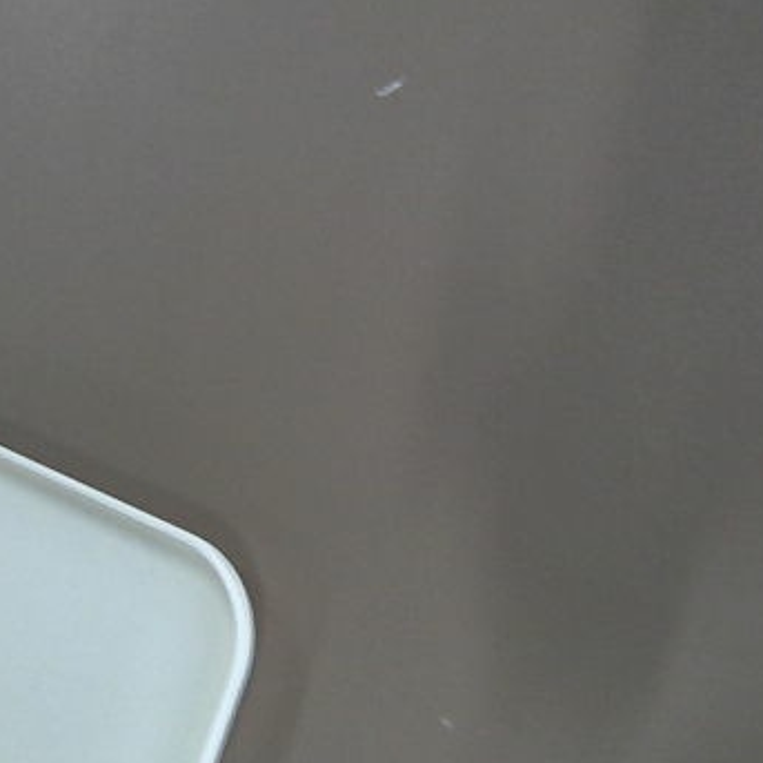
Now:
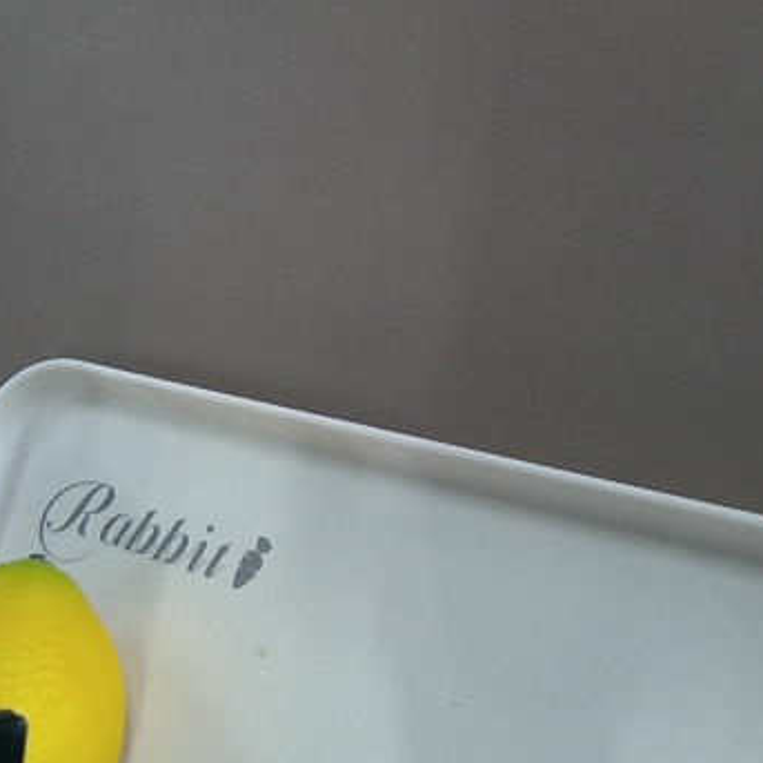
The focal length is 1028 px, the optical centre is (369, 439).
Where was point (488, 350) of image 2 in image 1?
[11, 358]
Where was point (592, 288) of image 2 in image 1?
[77, 321]
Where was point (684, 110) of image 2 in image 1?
[148, 194]
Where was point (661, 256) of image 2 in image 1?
[118, 304]
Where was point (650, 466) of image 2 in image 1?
[89, 456]
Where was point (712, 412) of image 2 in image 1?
[129, 423]
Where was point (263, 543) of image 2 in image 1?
out of view
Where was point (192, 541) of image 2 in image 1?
out of view
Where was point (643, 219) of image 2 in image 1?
[113, 274]
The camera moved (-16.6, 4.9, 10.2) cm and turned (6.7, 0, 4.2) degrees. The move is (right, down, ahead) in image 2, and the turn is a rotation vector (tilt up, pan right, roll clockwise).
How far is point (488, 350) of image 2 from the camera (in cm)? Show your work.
Match in image 1: (11, 358)
Lens distortion: small
With the camera's turn undone = (11, 358) rotated by (-6.7, 0, -4.2) degrees = (11, 505)
Parallax in x = 11 − 488 = -477 px
Pixels from centre = 11 − 369 = -358 px
Depth = (focal length × move right − pixels from centre × move ahead) ÷ parallax = (1028 × (-16.6) − (-358) × 10.2) ÷ (-477) = (-17064.8 − (-3651.6)) ÷ (-477) = -13413.2 ÷ (-477) = 28.1 cm
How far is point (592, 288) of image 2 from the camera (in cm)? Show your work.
Match in image 1: (77, 321)
Lens distortion: small
With the camera's turn undone = (77, 321) rotated by (-6.7, 0, -4.2) degrees = (75, 463)
Parallax in x = 75 − 592 = -517 px
Pixels from centre = 75 − 369 = -294 px
Depth = (focal length × move right − pixels from centre × move ahead) ÷ parallax = (1028 × (-16.6) − (-294) × 10.2) ÷ (-517) = (-17064.8 − (-2998.8)) ÷ (-517) = -14066 ÷ (-517) = 27.2 cm
